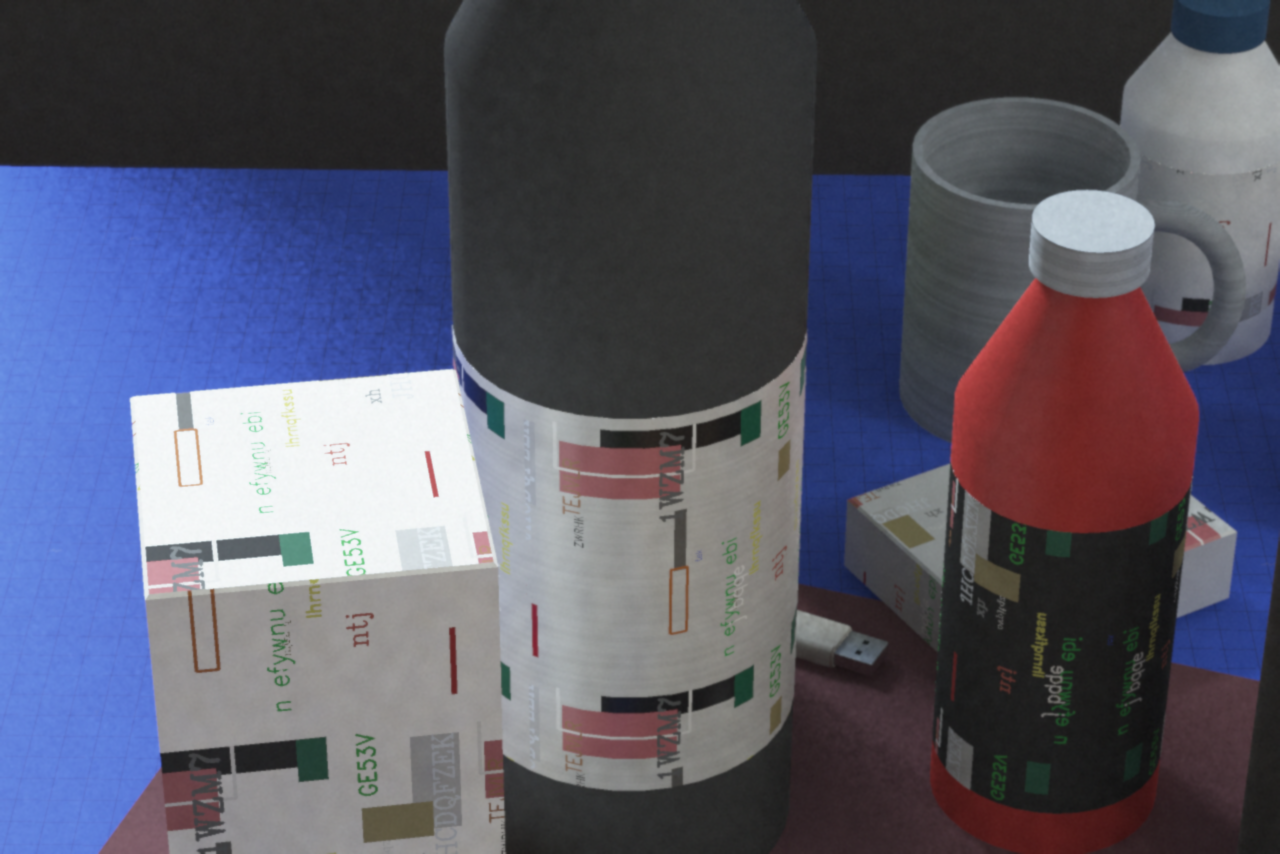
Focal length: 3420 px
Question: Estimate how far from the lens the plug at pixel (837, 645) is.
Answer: 38.7 inches

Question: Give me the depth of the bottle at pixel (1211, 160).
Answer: 42.5 inches

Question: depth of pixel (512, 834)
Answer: 35.6 inches

